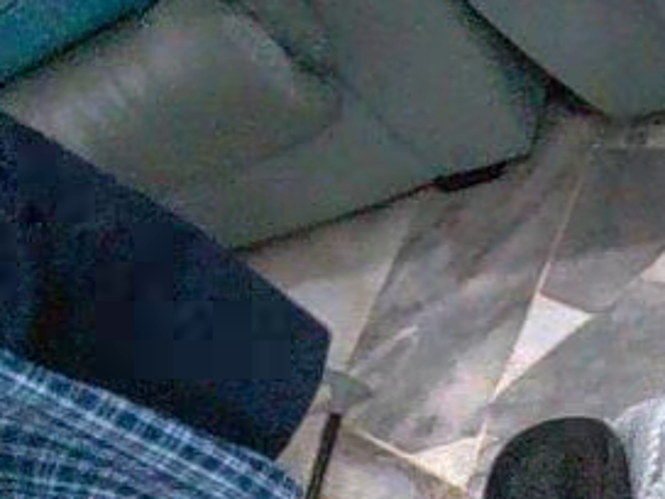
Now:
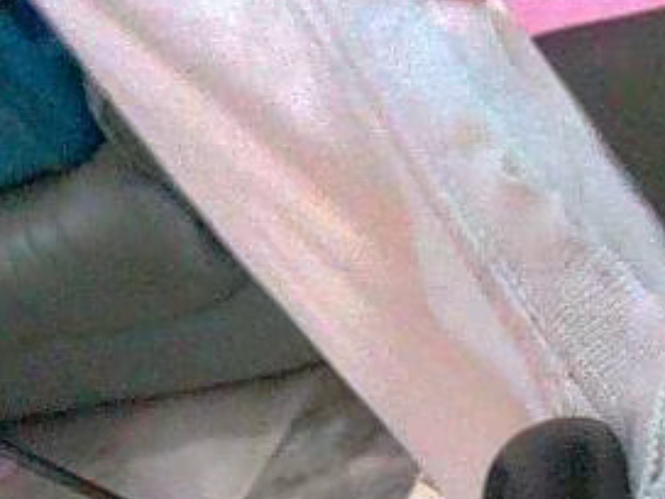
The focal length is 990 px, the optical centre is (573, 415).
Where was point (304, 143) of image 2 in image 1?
out of view
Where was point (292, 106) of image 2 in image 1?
out of view
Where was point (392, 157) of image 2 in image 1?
out of view
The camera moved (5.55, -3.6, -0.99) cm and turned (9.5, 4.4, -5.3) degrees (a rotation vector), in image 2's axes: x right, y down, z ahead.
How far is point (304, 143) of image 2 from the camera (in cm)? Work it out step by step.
In image 1: out of view, so can't triangulate
Depth by eye ~ 13.1 cm
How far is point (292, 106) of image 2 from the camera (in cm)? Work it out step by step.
In image 1: out of view, so can't triangulate
Depth by eye ~ 12.9 cm
